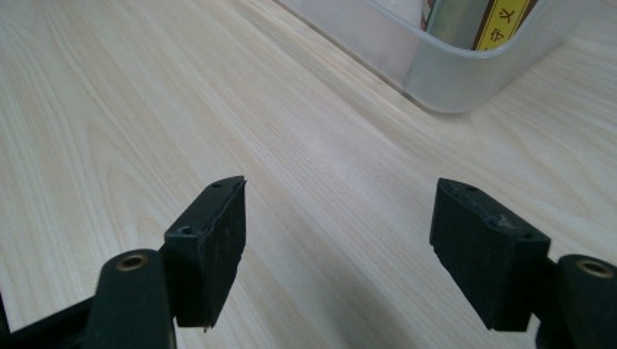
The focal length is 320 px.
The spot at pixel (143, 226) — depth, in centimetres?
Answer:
It's about 16.5 centimetres away.
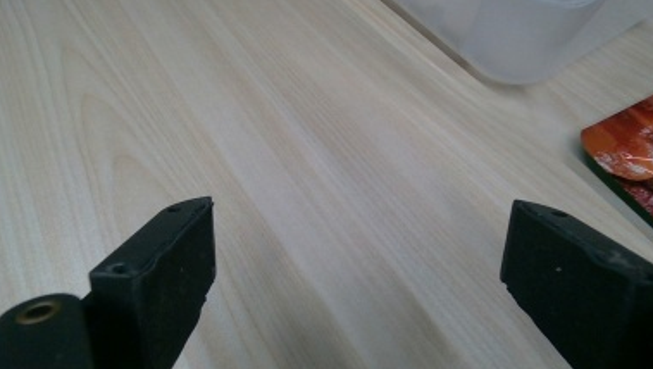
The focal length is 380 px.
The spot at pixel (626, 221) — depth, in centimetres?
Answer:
It's about 14.9 centimetres away.
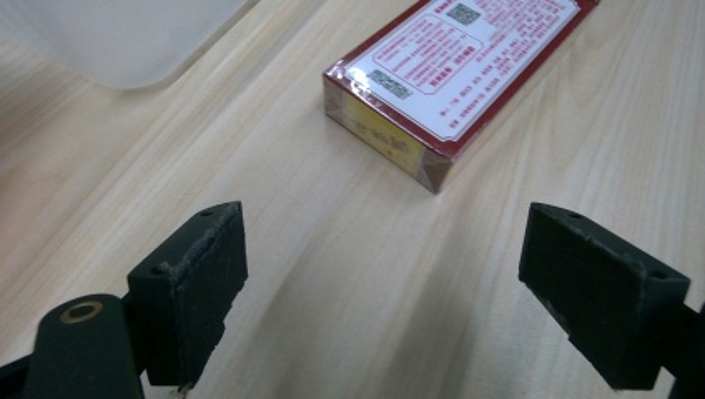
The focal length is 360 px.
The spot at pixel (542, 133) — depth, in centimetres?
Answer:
It's about 15.5 centimetres away.
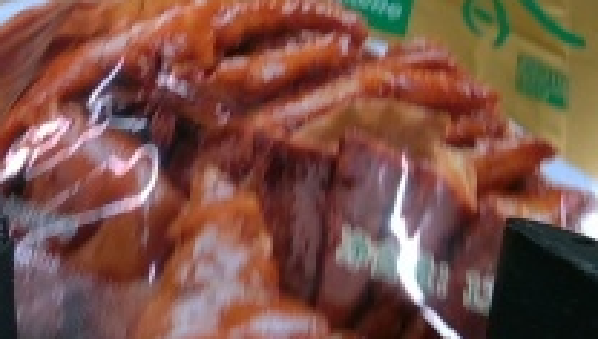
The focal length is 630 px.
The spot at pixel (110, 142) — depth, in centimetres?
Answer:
It's about 13.0 centimetres away.
